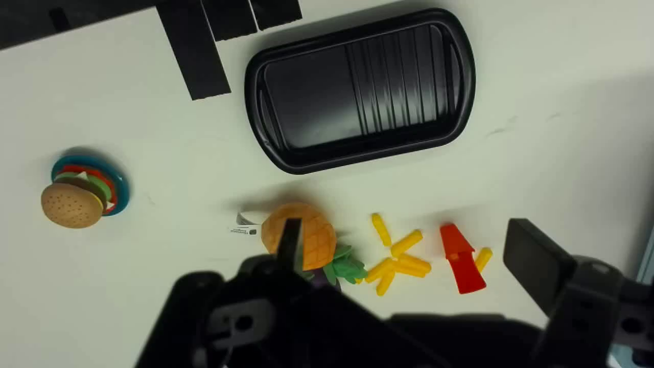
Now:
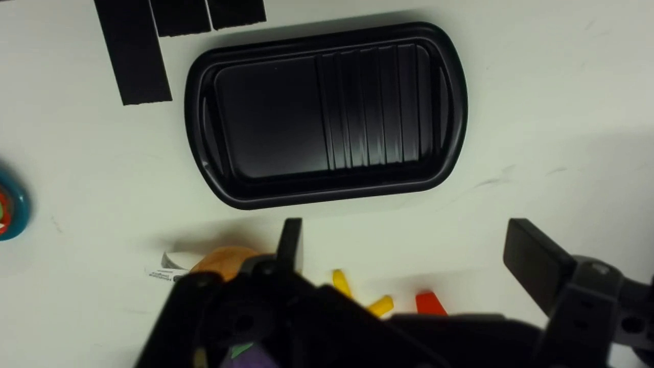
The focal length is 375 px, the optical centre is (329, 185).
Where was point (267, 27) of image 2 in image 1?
[304, 23]
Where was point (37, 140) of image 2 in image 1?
[128, 135]
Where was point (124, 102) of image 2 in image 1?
[193, 97]
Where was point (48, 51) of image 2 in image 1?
[128, 63]
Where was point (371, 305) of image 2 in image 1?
[403, 239]
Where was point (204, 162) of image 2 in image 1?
[264, 139]
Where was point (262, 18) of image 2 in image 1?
[299, 16]
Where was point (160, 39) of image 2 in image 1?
[217, 43]
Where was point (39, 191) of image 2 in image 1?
[134, 175]
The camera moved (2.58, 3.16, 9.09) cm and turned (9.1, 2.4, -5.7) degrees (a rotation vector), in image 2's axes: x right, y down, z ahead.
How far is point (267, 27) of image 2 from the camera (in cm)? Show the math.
Same point in image 1: (304, 23)
Lens distortion: small
With the camera's turn undone = (304, 23) rotated by (-9.1, -2.4, 5.7) degrees = (302, 87)
Shift in y = 87 - 27 = 60 px
Pixels from centre = 87 - 185 = -98 px
Depth = (focal length * move down - pixels from centre * move ahead) / shift = (375 * 3.16 - (-98) * 9.09) / 60 = (1185 - (-890.82)) / 60 = 2075.82 / 60 = 34.6 cm
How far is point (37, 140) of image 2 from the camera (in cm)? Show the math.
Same point in image 1: (128, 135)
Lens distortion: small
With the camera's turn undone = (128, 135) rotated by (-9.1, -2.4, 5.7) degrees = (113, 174)
Shift in x = 113 - 37 = 76 px
Pixels from centre = 113 - 329 = -216 px
Depth = (focal length * move right - pixels from centre * move ahead) / shift = (375 * 2.58 - (-216) * 9.09) / 76 = (967.5 - (-1963.44)) / 76 = 2930.94 / 76 = 38.6 cm
